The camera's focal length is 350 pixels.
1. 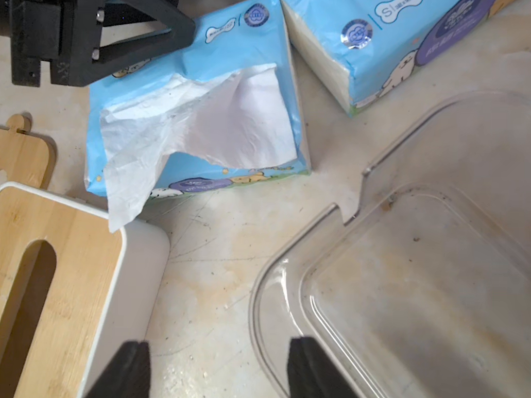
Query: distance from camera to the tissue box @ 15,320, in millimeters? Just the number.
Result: 209
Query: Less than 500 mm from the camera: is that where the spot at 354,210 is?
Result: Yes
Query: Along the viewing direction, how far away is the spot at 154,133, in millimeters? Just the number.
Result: 187
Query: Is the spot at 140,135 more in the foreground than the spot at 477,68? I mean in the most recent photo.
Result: Yes
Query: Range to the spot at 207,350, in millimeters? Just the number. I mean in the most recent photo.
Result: 233
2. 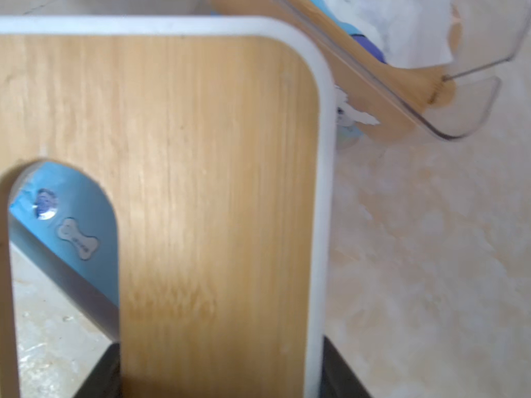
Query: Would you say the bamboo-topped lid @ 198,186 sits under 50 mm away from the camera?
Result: No
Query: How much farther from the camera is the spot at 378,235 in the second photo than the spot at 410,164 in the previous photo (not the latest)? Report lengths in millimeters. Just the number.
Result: 90
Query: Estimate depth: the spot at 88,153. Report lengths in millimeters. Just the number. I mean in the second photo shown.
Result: 71
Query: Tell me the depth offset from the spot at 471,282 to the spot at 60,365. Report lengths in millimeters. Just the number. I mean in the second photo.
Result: -129
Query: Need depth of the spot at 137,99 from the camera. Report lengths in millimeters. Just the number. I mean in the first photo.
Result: 205
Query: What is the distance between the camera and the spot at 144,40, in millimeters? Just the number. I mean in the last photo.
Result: 68
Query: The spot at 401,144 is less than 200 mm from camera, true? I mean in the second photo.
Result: No
